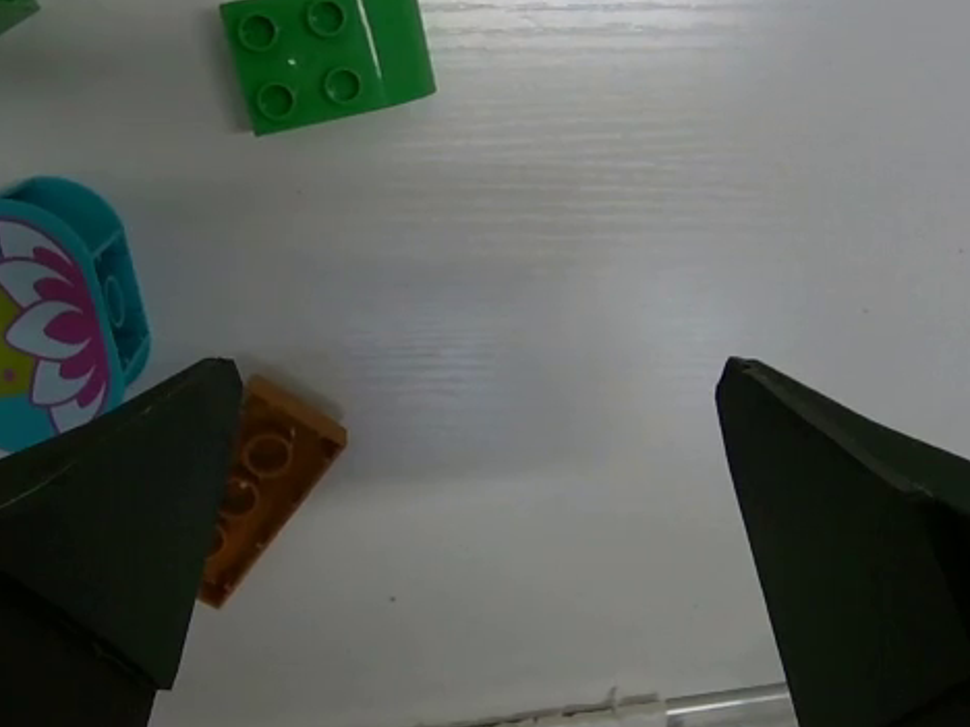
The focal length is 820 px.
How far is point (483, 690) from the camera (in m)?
0.272
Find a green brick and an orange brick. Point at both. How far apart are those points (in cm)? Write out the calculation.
Green brick: at (326, 52), depth ≈ 19.2 cm
Orange brick: at (266, 481), depth ≈ 22.7 cm
Gap across the image ≈ 11.3 cm
Depth gap = 22.7 − 19.2 = 3.5 cm
Straight-line distance = √(gap across the image² + depth gap²) = √(11.3² + 3.5²) = 11.8 cm
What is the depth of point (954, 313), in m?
0.267
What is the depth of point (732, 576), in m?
0.278
